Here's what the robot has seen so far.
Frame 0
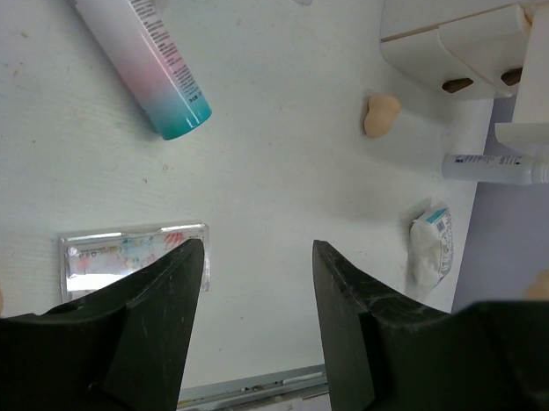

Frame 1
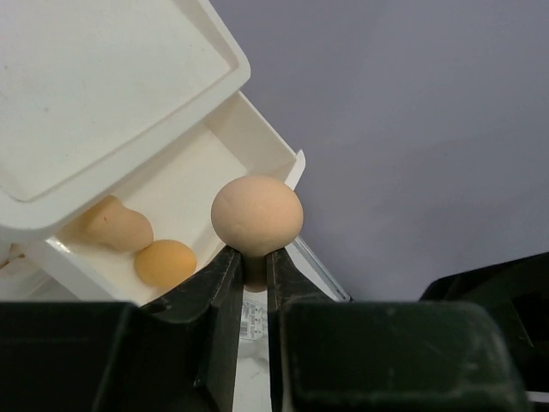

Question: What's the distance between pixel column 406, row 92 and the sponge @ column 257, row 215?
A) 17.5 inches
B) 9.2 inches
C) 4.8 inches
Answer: A) 17.5 inches

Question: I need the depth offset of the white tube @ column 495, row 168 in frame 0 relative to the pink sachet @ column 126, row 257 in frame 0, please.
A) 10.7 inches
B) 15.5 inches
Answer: A) 10.7 inches

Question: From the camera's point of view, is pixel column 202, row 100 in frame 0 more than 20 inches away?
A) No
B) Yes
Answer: A) No

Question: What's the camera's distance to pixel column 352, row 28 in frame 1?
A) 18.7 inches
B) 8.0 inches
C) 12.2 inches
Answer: A) 18.7 inches

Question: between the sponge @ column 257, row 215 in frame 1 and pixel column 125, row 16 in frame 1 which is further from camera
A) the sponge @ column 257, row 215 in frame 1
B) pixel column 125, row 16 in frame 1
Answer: B) pixel column 125, row 16 in frame 1

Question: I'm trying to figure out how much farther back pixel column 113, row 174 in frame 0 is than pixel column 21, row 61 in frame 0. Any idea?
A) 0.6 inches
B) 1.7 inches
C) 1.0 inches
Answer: B) 1.7 inches

